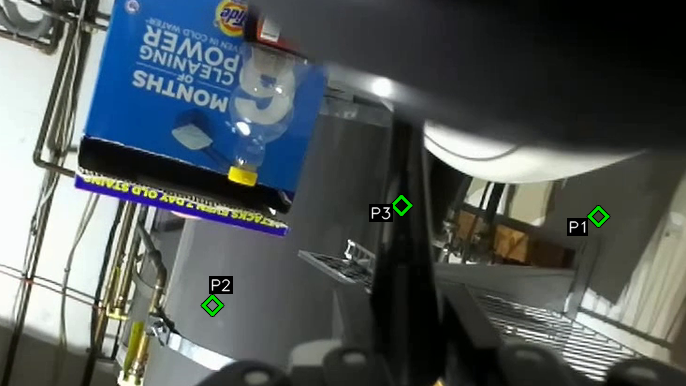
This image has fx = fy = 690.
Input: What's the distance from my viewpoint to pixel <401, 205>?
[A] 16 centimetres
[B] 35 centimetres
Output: A
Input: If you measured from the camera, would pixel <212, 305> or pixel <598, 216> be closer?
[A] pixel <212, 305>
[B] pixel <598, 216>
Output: B
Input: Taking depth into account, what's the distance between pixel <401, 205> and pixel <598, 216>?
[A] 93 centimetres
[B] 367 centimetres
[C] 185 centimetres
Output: A
